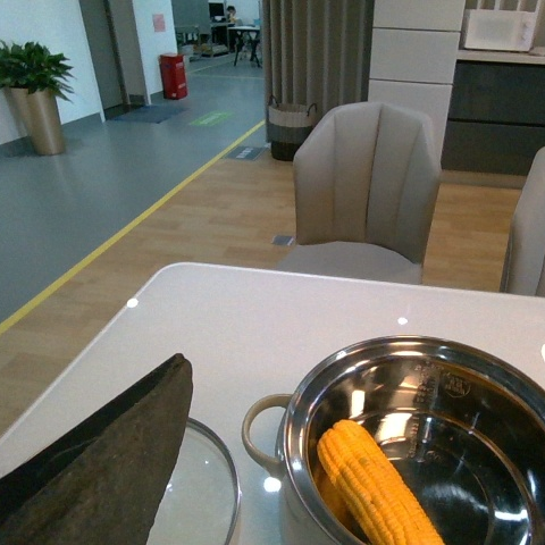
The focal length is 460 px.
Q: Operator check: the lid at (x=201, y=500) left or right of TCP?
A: left
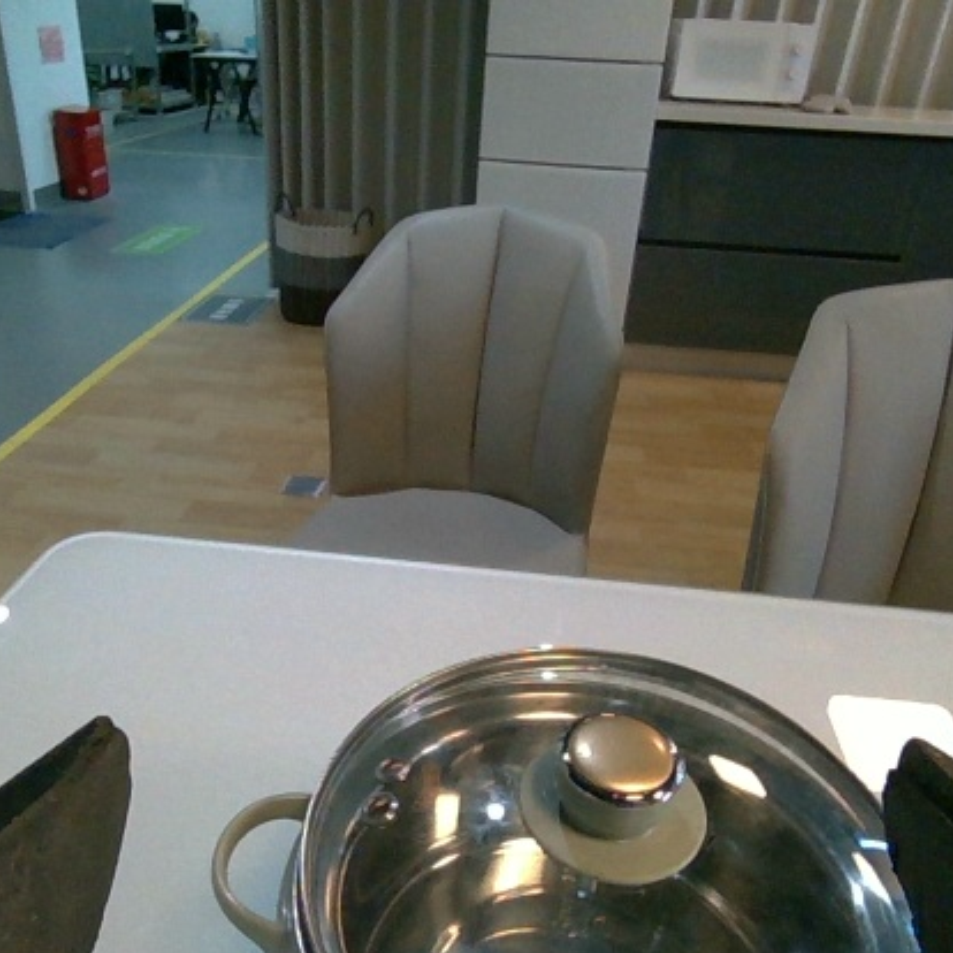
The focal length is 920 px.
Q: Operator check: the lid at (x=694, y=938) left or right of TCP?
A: right
